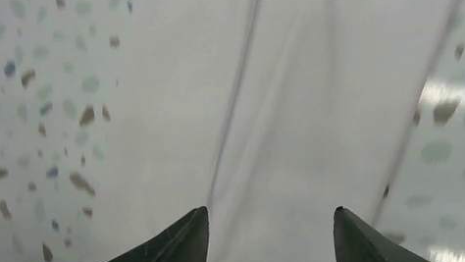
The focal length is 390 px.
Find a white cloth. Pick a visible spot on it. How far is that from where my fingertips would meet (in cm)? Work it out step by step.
Where the fingertips would meet: at (270, 218), depth ≈ 14.9 cm
White cloth: at (271, 82), depth ≈ 28.4 cm
Forward = object depth − fingertip depth = 28.4 − 14.9 = 13.5 cm
Right of the fingertips ≈ 0.0 cm
Down from the fingertips ≈ -8.3 cm
Distance = √(forward² + right² + down²) = √(13.5² + 0.0² + (-8.3)²) = 15.8 cm
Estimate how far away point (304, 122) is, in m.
0.280
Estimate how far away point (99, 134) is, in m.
0.331
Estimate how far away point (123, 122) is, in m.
0.323
